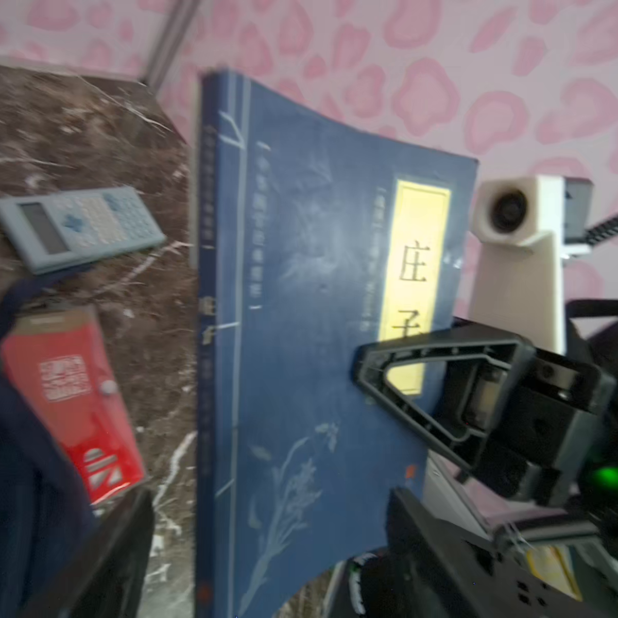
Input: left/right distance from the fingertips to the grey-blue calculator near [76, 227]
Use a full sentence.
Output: The TCP must translate sideways to align with the grey-blue calculator near [76, 227], by 207 mm left.
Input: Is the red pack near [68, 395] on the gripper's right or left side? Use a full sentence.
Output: To bring the tool in line with the red pack near [68, 395], nudge it left.
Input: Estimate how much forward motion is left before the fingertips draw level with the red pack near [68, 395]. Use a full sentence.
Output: Along the gripper's pointing direction, the red pack near [68, 395] lies ahead of the fingertips by 174 mm.
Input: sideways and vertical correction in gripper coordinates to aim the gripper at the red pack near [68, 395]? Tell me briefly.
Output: Move 174 mm left and 112 mm down.
